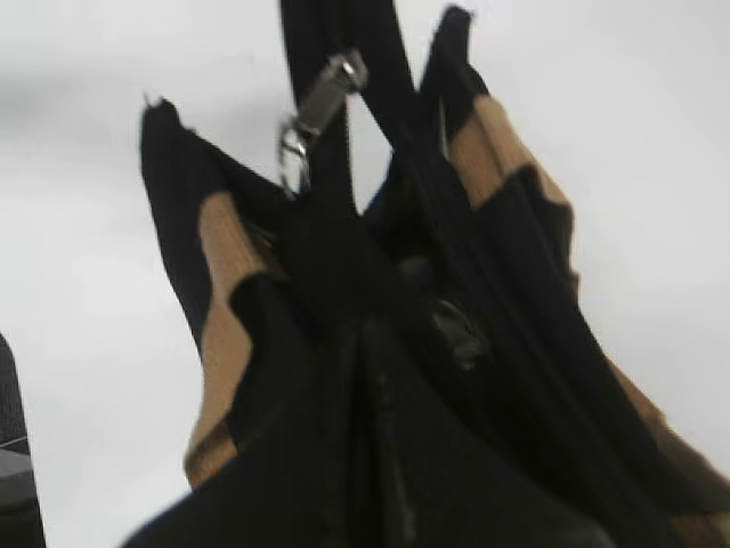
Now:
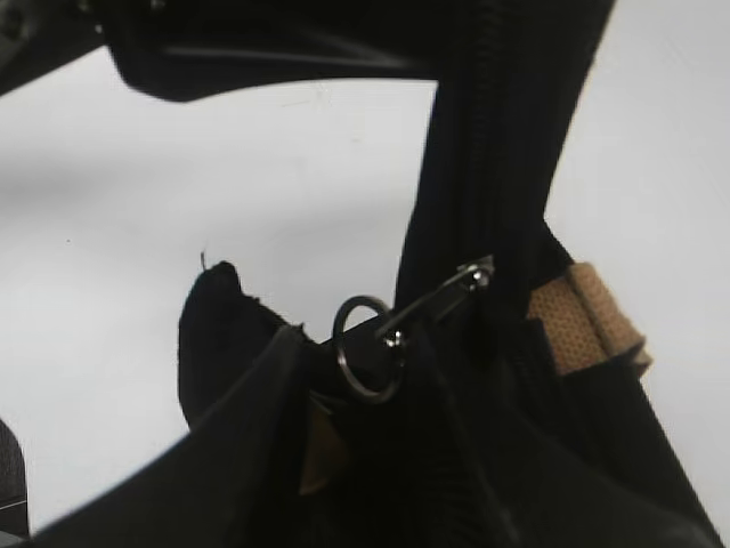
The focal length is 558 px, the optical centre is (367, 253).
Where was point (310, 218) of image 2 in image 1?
[271, 118]
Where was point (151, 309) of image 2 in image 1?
[122, 216]
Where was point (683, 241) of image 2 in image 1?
[650, 113]
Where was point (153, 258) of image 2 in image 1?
[119, 167]
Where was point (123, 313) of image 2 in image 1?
[96, 221]
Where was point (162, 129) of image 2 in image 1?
[117, 39]
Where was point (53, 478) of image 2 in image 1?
[46, 374]
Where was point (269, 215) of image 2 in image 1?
[229, 117]
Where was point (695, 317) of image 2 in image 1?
[660, 188]
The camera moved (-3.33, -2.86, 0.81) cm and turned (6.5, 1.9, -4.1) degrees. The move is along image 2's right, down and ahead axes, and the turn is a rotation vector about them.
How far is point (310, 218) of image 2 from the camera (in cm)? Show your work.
In image 1: (271, 118)
Lens distortion: small
Corrected for the turn = (271, 118) rotated by (-6.5, -1.9, 4.1) degrees = (262, 176)
Parallax in x = 262 - 310 = -48 px
Pixels from centre = 262 - 367 = -105 px
Depth = (focal length × move right - pixels from centre × move ahead) / parallax = (558 × (-3.33) - (-105) × 0.81) / (-48) = (-1858.14 - (-85.05)) / (-48) = -1773.09 / (-48) = 36.9 cm
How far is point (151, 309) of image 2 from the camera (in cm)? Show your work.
In image 1: (122, 216)
Lens distortion: small
Corrected for the turn = (122, 216) rotated by (-6.5, -1.9, 4.1) degrees = (101, 261)
Parallax in x = 101 - 151 = -50 px
Pixels from centre = 101 - 367 = -266 px
Depth = (focal length × move right - pixels from centre × move ahead) / parallax = (558 × (-3.33) - (-266) × 0.81) / (-50) = (-1858.14 - (-215.46)) / (-50) = -1642.68 / (-50) = 32.9 cm
